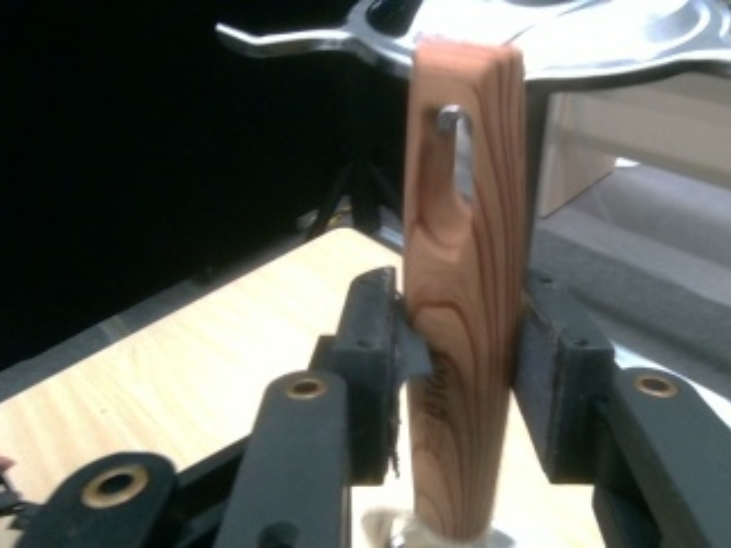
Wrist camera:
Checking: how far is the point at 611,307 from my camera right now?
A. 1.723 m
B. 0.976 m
A. 1.723 m
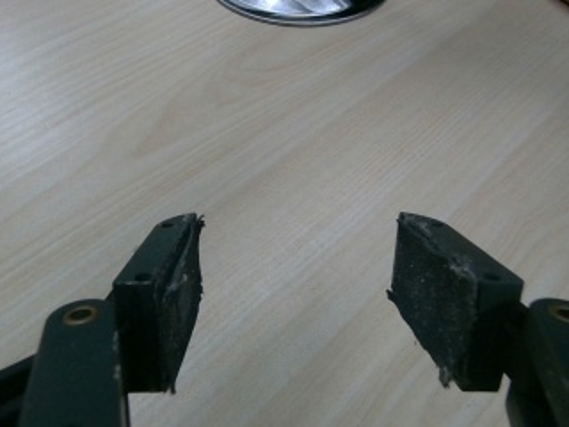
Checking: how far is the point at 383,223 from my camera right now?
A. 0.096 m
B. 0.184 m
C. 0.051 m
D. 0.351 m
B. 0.184 m
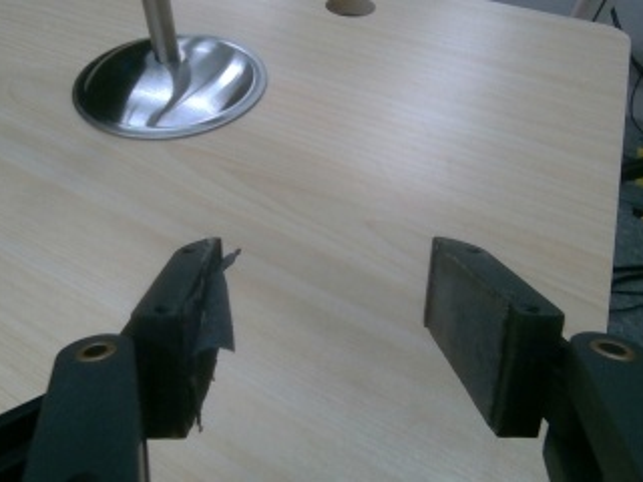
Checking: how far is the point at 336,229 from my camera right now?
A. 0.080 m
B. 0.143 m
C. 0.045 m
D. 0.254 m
D. 0.254 m
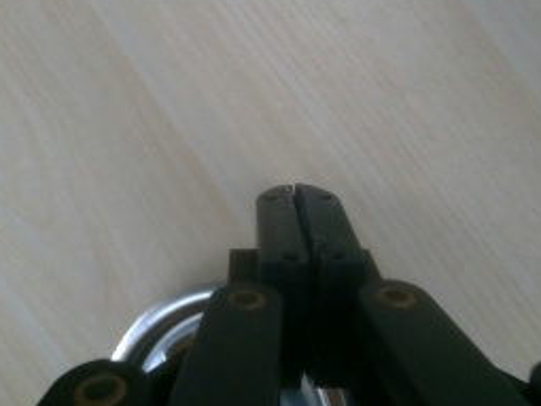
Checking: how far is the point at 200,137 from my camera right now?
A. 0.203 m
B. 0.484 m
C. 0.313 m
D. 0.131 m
D. 0.131 m
